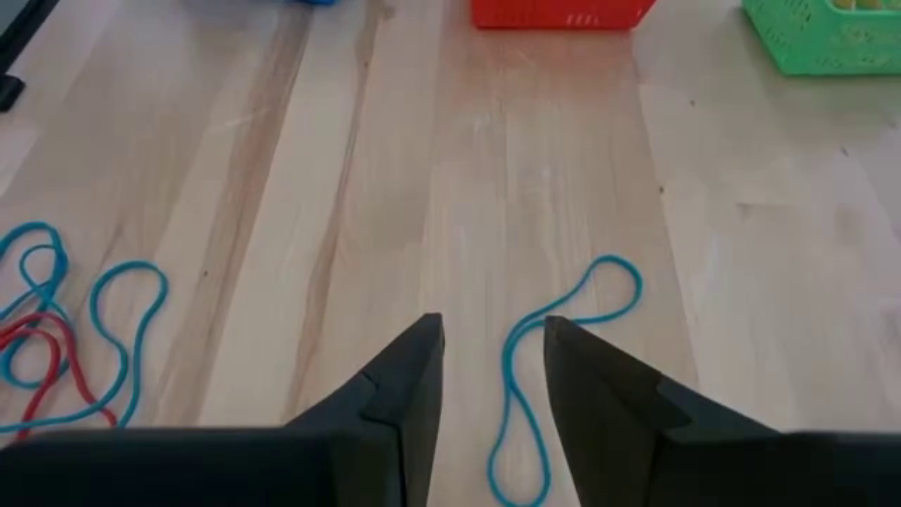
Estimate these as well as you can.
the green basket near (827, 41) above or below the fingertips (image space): Above.
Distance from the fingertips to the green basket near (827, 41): 34.1 cm.
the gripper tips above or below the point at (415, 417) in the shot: Above.
